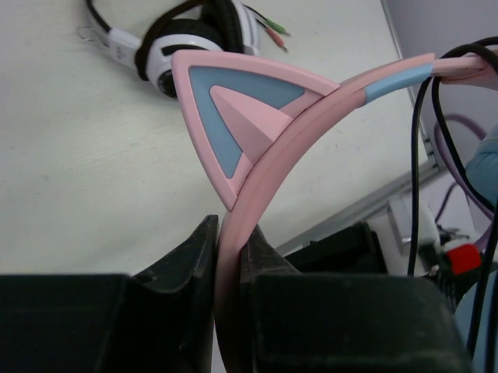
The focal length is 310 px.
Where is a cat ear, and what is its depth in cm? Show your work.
Location: (241, 100)
Edge pixels: (175, 53), (275, 140)
Span in pixels = √((275 − 175)² + (140 − 53)²) = 133 px
Physical span ≈ 4.1 cm
Depth = focal length × physical span / span in pixels = 310 × 4.1 / 133 = 9.6 cm
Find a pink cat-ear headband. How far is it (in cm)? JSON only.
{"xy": [257, 112], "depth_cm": 9.6}
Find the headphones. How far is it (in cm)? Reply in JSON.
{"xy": [226, 26], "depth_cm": 33.8}
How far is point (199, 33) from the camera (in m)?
0.321
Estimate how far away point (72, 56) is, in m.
0.352
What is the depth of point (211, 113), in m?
0.097
